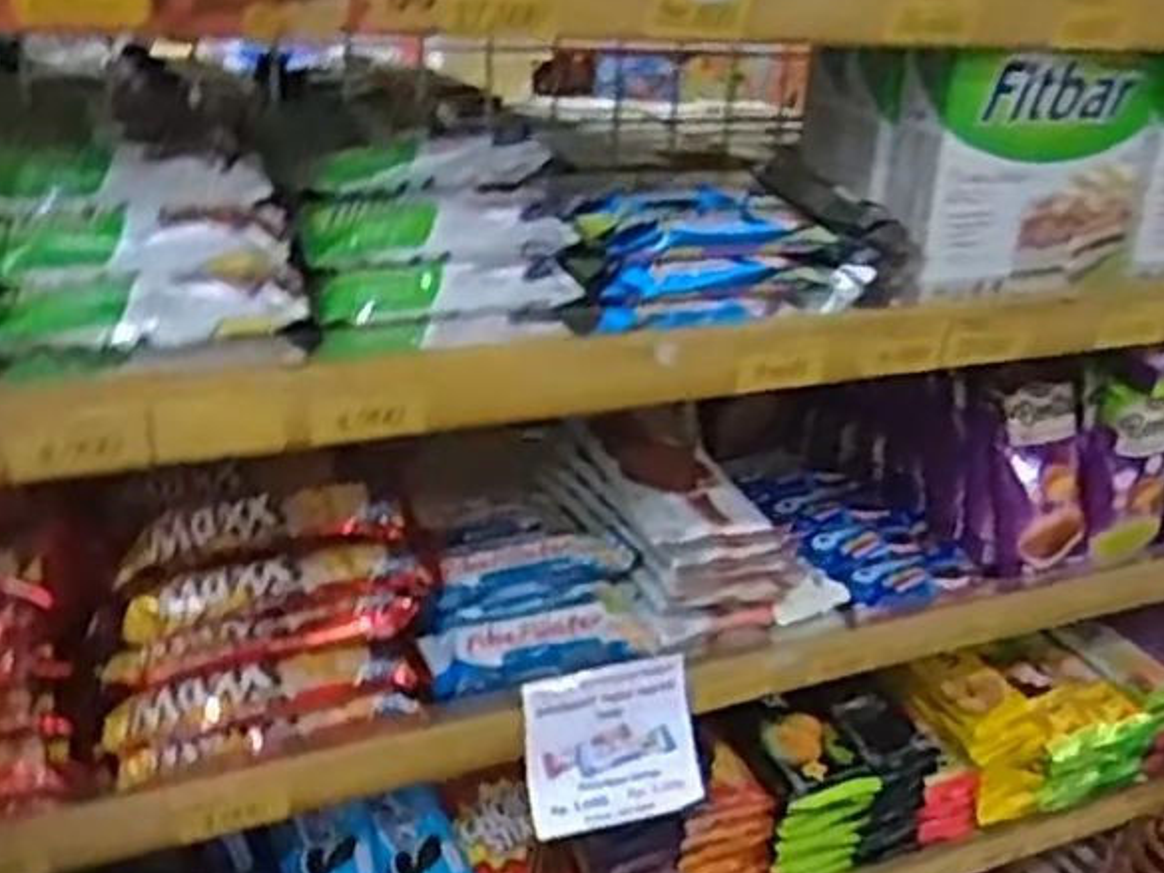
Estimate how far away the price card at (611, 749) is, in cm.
67.5
